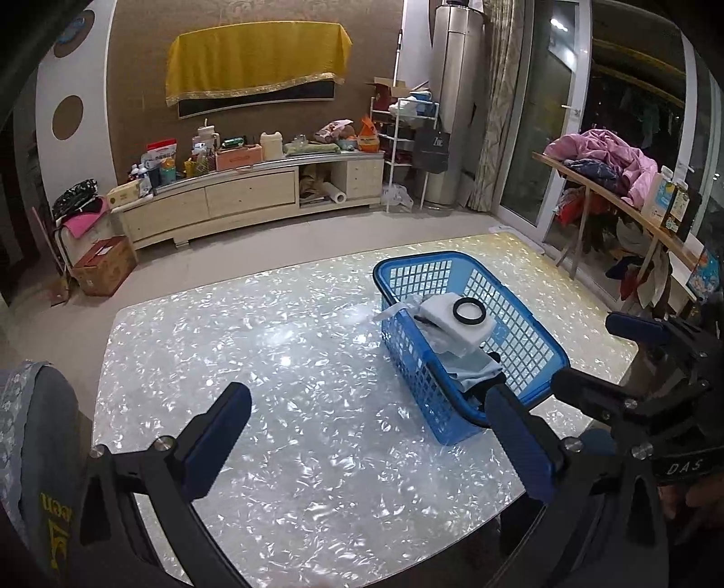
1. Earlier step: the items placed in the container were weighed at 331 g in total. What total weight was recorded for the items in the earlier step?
331 g
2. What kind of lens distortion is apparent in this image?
Wide-angle, fisheye-like distortion
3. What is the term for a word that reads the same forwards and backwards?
Such a word is called a palindrome.
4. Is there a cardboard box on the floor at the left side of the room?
Yes, a cardboard box is on the floor at the left.
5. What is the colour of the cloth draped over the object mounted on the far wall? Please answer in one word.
Yellow
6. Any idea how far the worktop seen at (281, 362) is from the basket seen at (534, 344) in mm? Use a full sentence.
The worktop seen at (281, 362) and the basket seen at (534, 344) are 370 millimetres apart.
